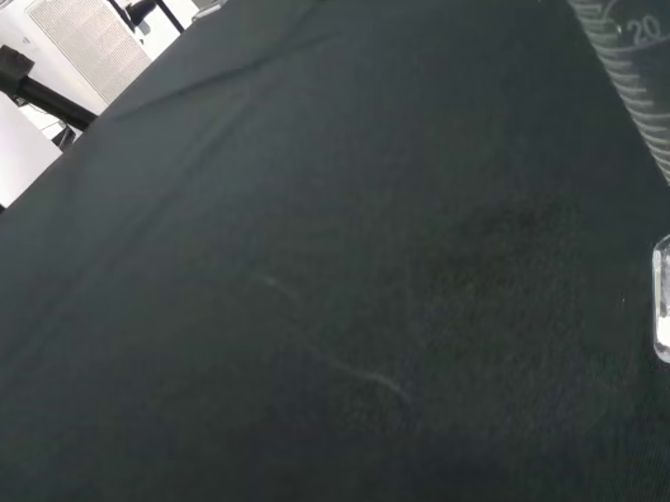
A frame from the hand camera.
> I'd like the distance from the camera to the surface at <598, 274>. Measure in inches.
8.2 inches
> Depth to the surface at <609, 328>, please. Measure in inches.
7.6 inches
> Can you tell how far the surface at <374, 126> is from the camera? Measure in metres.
0.355 metres
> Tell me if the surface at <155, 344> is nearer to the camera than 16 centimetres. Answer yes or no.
no
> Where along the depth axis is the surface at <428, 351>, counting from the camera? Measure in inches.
8.8 inches
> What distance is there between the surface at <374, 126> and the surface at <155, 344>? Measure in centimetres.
13.8 centimetres
